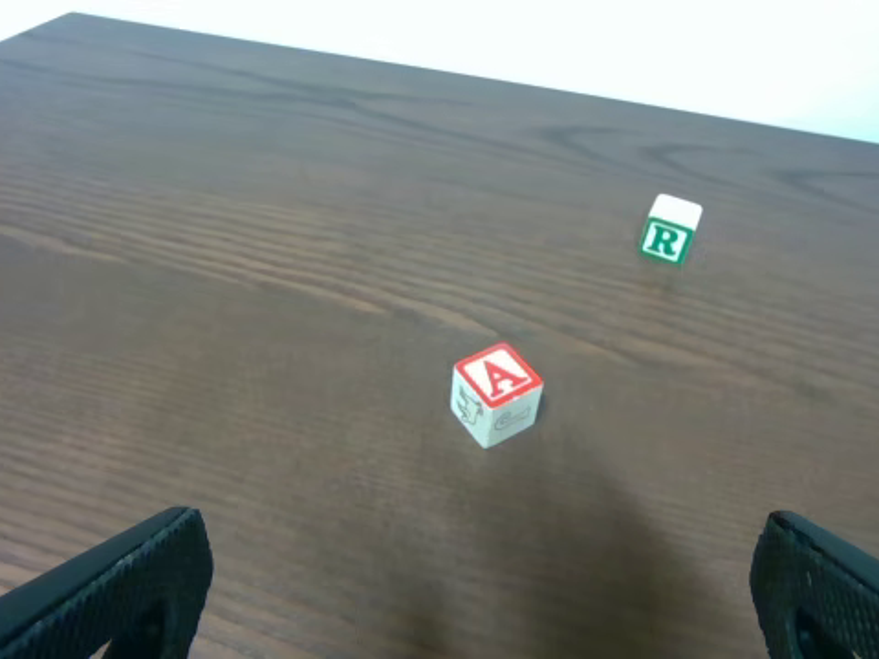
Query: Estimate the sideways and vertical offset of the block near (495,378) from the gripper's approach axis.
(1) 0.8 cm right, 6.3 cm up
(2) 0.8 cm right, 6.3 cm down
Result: (2) 0.8 cm right, 6.3 cm down
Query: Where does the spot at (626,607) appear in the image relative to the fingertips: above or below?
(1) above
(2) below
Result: (2) below
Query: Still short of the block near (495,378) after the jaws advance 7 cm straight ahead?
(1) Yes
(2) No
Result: (1) Yes
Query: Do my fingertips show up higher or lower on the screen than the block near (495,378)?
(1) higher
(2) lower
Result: (2) lower
